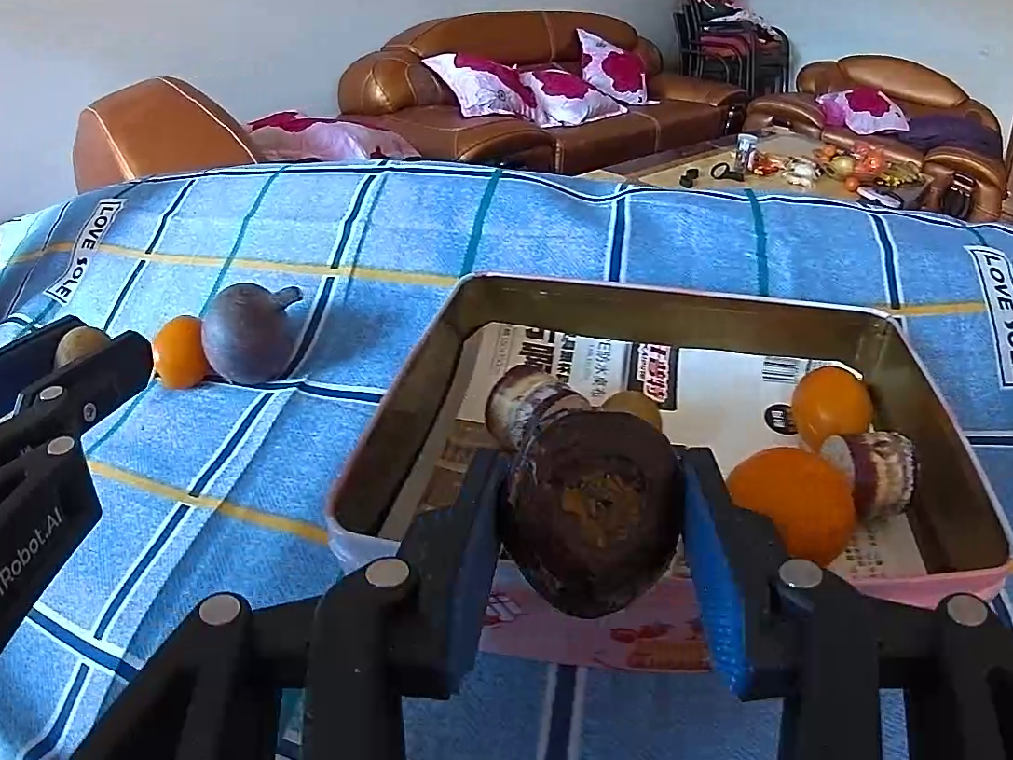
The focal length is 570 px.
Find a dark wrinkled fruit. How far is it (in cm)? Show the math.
Position in the image: (593, 499)
Endpoints: (509, 479), (677, 544)
Span in the image = √((677 - 509)² + (544 - 479)²) = 180 px
True span ≈ 3.4 cm
Depth = focal length · true span / span in the image = 570 · 3.4 / 180 = 10.8 cm
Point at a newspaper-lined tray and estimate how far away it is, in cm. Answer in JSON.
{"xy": [722, 365], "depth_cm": 26.3}
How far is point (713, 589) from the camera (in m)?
0.082
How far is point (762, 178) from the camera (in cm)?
161.5
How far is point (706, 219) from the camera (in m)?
0.308
